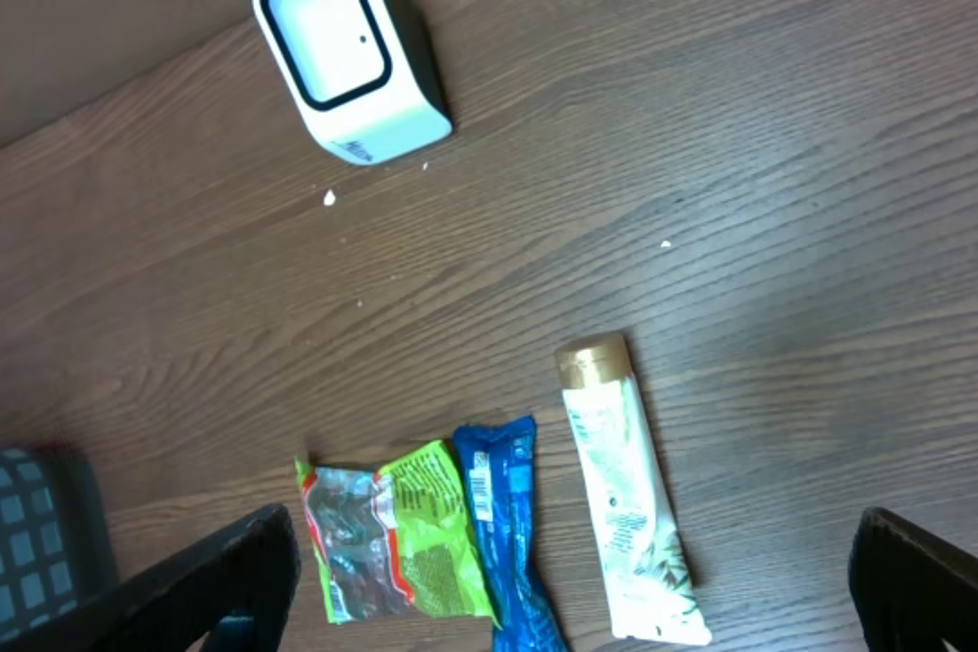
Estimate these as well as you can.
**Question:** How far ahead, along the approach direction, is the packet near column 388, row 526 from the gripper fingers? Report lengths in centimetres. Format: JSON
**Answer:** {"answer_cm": 27.9}

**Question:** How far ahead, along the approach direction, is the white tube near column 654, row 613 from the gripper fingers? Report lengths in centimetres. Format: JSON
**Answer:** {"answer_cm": 19.9}

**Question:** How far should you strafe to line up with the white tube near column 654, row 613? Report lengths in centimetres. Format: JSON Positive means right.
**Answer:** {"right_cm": 5.4}

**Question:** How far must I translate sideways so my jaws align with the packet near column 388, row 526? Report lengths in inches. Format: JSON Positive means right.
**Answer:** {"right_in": -5.7}

